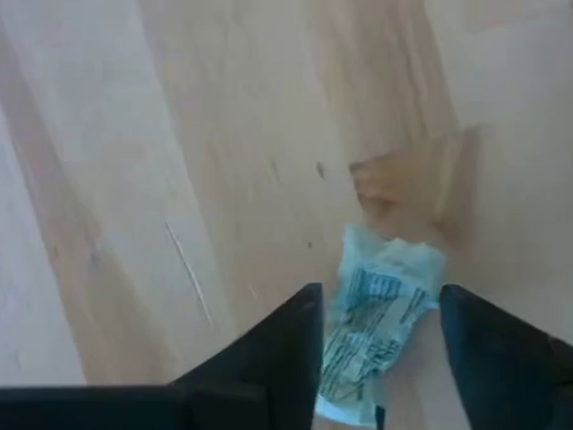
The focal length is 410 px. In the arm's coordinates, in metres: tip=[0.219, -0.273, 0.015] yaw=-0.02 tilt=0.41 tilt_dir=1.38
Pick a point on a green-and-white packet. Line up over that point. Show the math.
Green-and-white packet: at (375, 322)
Where the gripper would land: (385, 302)
Gap right in the picture ≈ -0.004 m
Gap up in the picture ≈ -0.004 m
Picture right, in the arm's axes = (cos(yaw), sin(yaw)) = (cos(-0.02), sin(-0.02)) = (1.000, -0.020)
Picture up, in the arm's axes = (-sin(yaw), cos(yaw)) = (0.020, 1.000)
Move = gap right * picture right + gap up * picture up = -0.004 * (1.000, -0.020) + (-0.004) * (0.020, 1.000) = (-0.004, -0.004) m
Goal = tip + move = (0.219, -0.273) + (-0.004, -0.004) = (0.215, -0.277) m
Distance to move = sqrt((-0.004)^2 + (-0.004)^2) = 0.006 m
Lined up before moving (within 0.02 m)? 0.006 < 0.02, so yes
